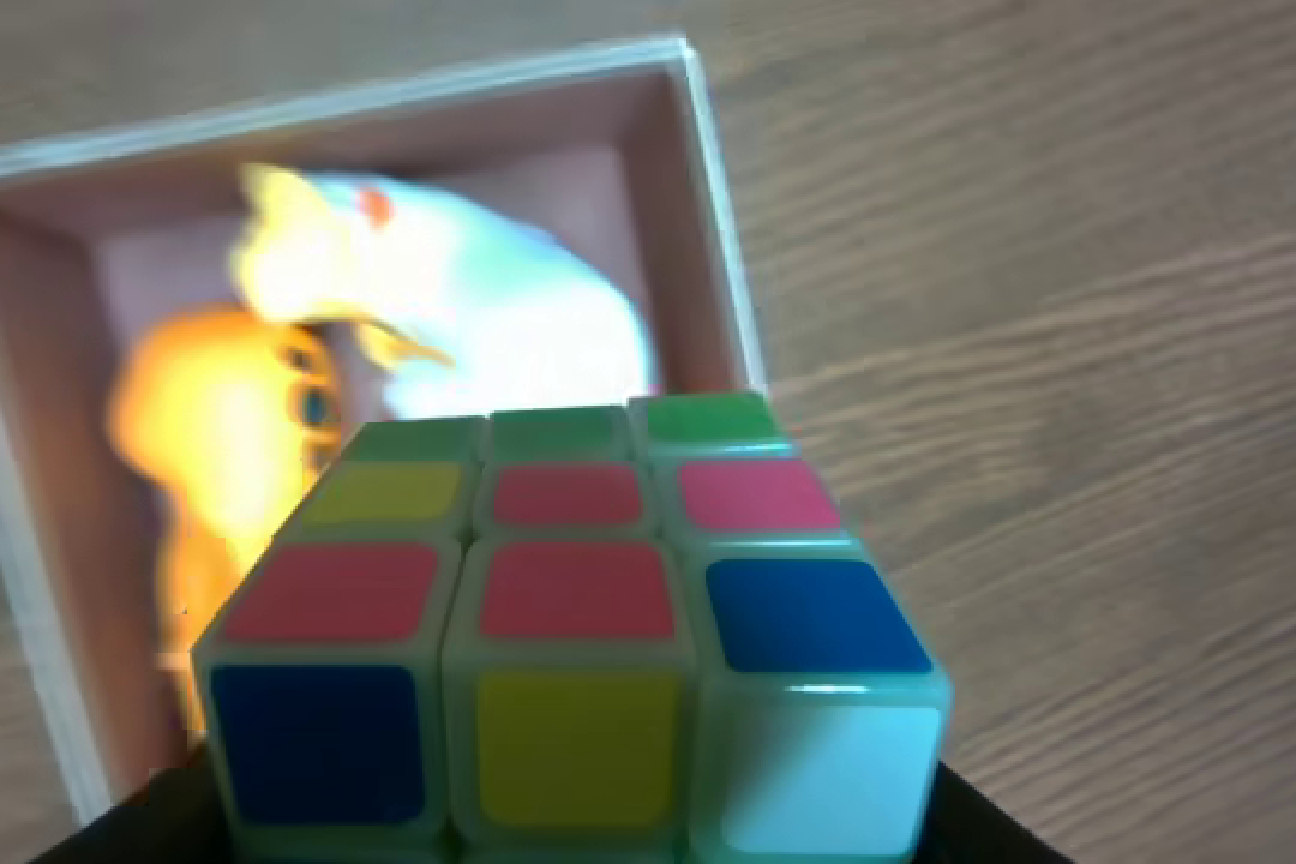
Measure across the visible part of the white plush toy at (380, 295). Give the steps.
Real size ≈ 12.0 cm
Endpoints: (233, 275), (644, 332)
Size in pixels = sqrt((644 - 233)^2 + (332 - 275)^2) = 415 px
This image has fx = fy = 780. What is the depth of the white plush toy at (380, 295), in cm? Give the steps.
Depth = focal length * real size / size in pixels = 780 * 12.0 / 415 = 22.6 cm
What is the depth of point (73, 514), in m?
0.207
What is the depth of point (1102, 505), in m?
0.328
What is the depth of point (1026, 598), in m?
0.327
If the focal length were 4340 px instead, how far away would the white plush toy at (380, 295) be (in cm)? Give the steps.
Depth = focal length * real size / size in pixels = 4340 * 12.0 / 415 = 125.5 cm
